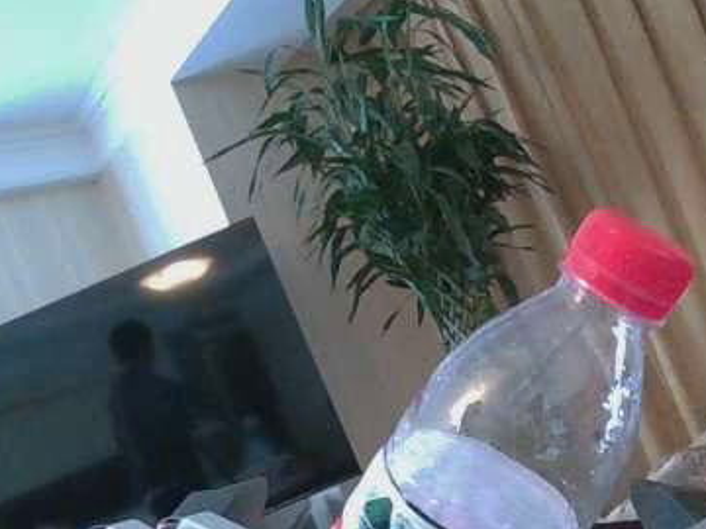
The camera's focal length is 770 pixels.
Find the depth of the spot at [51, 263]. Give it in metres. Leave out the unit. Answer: 3.33
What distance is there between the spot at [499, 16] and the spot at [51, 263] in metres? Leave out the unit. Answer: 2.07
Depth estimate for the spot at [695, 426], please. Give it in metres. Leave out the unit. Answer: 2.42
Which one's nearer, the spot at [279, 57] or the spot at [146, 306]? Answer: spot at [146, 306]
